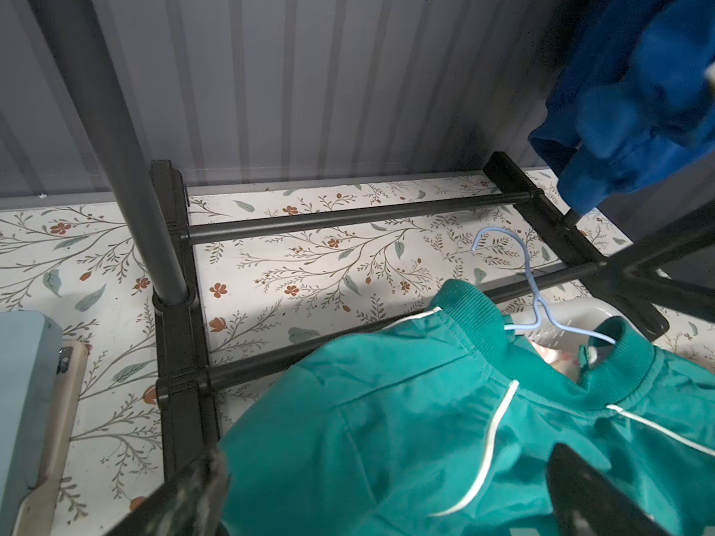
From this vantage point, how far off is point (359,72)?
Options: 27.3 centimetres | 44.4 centimetres
-> 44.4 centimetres
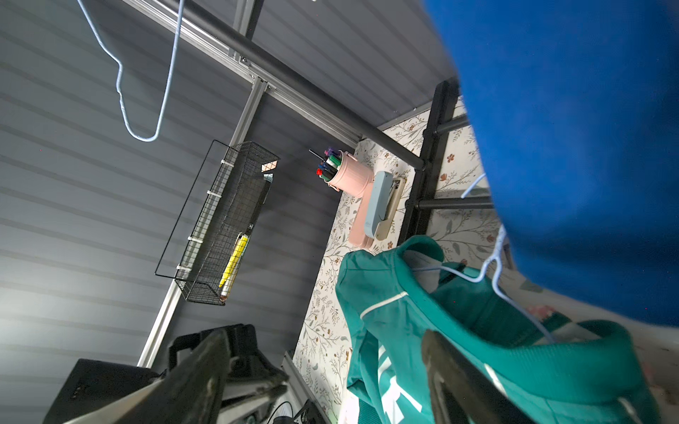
From this vantage point, how far off is point (244,22)?
Options: 12.0 centimetres | 25.9 centimetres | 5.5 centimetres | 56.1 centimetres
-> 56.1 centimetres
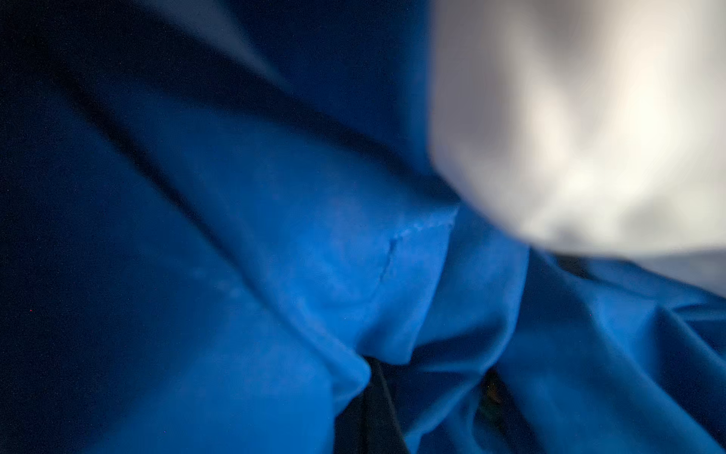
From this vantage point, how far off is point (349,388)?
Options: 16.2 centimetres | 7.7 centimetres
-> 7.7 centimetres
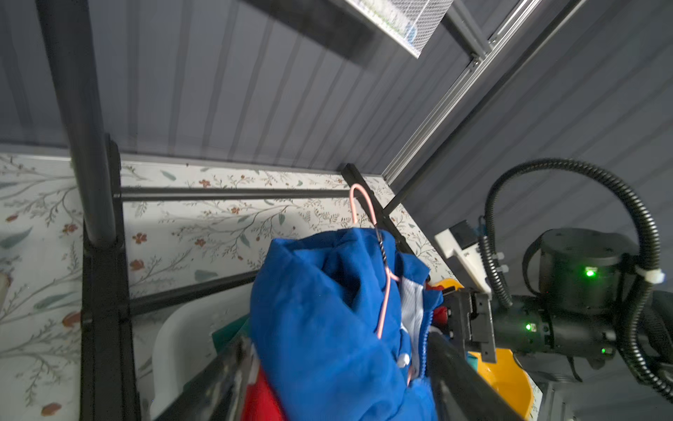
From this vantage point, how far off is point (252,378)?
Options: 42.8 centimetres | 15.4 centimetres | 25.7 centimetres
-> 15.4 centimetres
